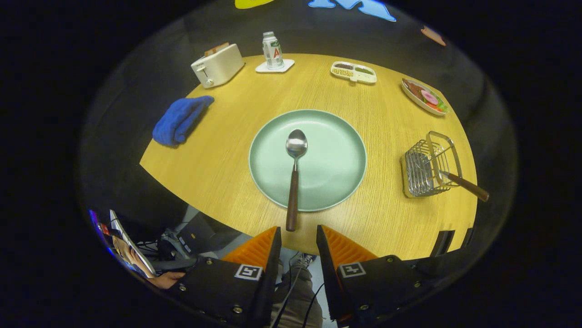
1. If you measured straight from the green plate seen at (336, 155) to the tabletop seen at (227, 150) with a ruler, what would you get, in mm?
226mm
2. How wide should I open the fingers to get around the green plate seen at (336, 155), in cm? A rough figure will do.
21cm
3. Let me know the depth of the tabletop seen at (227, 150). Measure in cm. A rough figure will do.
30cm
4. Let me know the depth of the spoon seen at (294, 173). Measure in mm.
236mm
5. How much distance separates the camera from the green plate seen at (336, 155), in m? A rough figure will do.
0.26m
